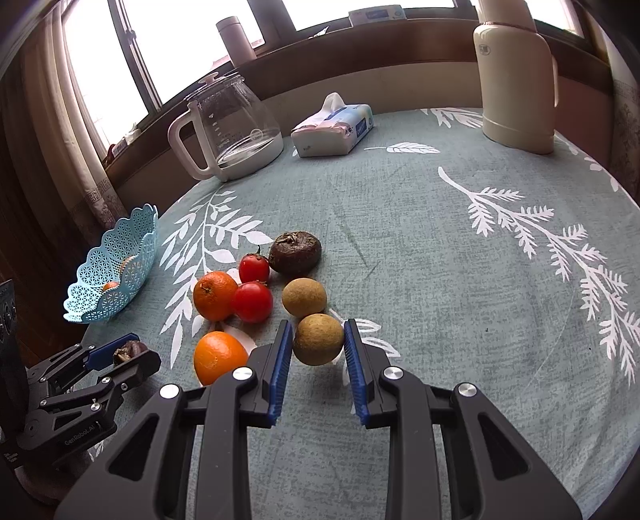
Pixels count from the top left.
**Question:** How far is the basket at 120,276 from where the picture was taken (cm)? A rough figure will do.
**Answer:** Close to 20 cm.

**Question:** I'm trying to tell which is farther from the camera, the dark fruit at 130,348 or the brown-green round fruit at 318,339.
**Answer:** The dark fruit is deeper.

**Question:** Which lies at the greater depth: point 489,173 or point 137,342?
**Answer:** Point 489,173 is the farther one.

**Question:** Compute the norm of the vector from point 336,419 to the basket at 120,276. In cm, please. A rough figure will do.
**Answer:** roughly 25 cm

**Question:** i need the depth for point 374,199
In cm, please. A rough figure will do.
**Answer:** The camera is 23 cm from point 374,199.

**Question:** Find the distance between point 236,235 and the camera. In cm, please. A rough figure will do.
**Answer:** It's 27 cm away.

